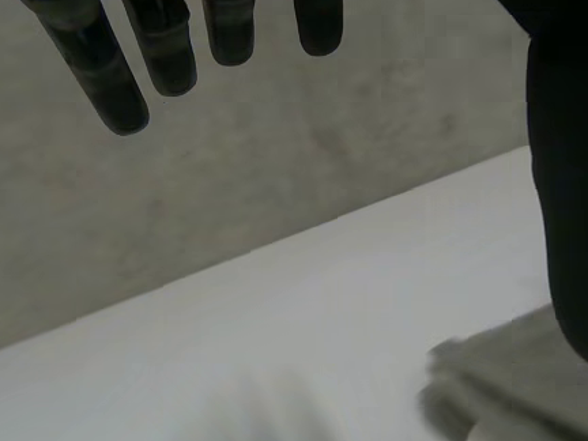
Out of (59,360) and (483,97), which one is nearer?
(59,360)

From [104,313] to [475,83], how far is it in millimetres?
595

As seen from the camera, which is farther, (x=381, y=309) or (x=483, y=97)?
(x=483, y=97)

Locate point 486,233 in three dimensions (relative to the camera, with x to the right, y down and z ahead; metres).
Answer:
(0.194, 0.013, 0.526)

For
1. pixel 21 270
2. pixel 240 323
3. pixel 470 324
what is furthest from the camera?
pixel 21 270

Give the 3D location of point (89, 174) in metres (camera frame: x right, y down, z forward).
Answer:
(-0.240, -0.053, 0.657)

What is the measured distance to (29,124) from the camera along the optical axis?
63.2cm

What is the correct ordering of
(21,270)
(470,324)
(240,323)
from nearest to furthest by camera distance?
(470,324) → (240,323) → (21,270)

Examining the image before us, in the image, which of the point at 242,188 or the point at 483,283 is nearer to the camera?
the point at 483,283

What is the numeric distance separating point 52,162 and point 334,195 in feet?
1.145

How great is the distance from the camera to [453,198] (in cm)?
66.3

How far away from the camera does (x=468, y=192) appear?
26.35 inches

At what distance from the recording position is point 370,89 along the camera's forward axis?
28.74 inches

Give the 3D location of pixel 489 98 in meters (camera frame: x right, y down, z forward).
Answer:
(0.288, -0.180, 0.780)

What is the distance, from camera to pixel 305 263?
2.016ft

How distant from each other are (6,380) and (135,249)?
20.2 cm

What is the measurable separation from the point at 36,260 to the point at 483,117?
633 millimetres

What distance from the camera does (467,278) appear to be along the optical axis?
44.6 cm

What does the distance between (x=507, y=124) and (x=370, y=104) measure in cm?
22.6

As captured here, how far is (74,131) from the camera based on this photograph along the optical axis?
645 millimetres

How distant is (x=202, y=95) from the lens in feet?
2.213

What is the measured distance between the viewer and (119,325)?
0.616 m

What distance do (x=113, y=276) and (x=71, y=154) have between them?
15.5 centimetres
